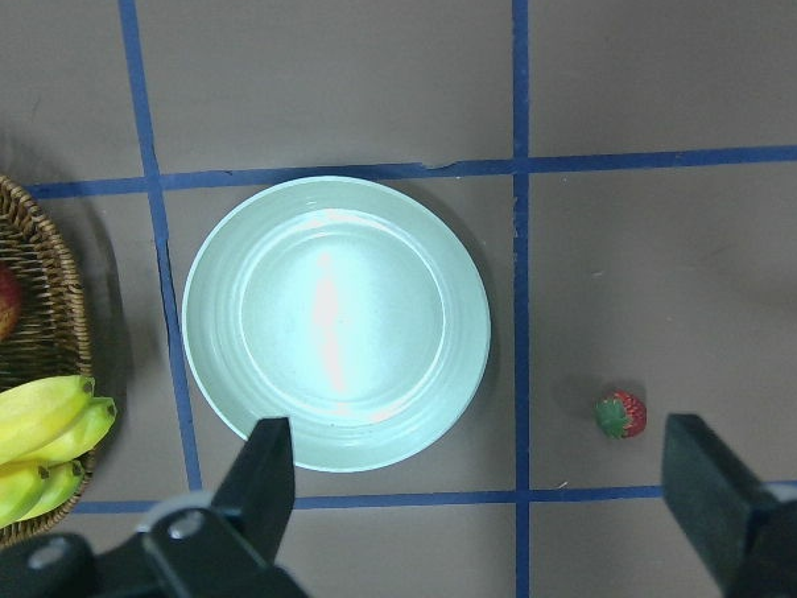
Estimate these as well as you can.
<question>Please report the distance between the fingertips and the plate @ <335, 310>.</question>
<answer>The gap between the jaw tips and the plate @ <335, 310> is about 26.7 centimeters.</answer>
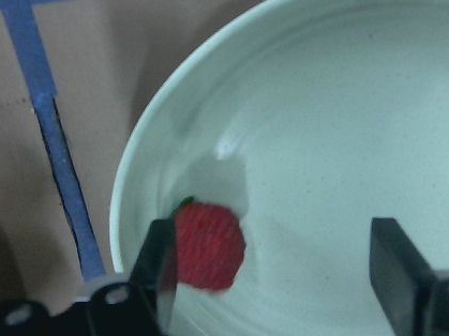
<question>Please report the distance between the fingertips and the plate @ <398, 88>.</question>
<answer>The gap between the jaw tips and the plate @ <398, 88> is about 6.8 centimeters.</answer>
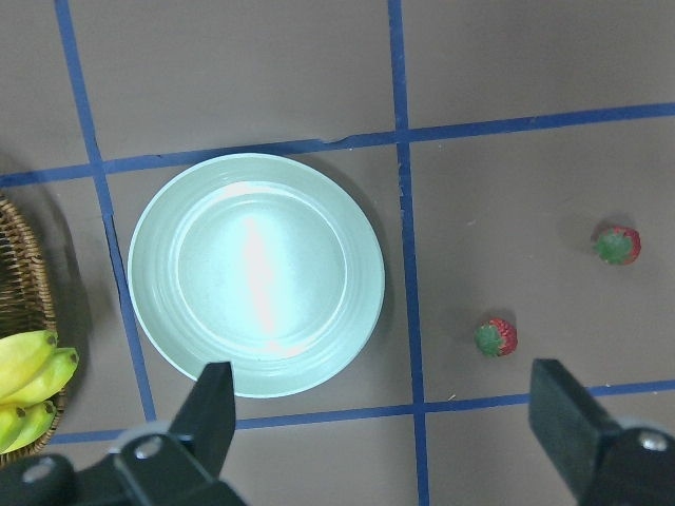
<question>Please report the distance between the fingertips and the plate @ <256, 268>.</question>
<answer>The gap between the jaw tips and the plate @ <256, 268> is about 25.6 centimeters.</answer>
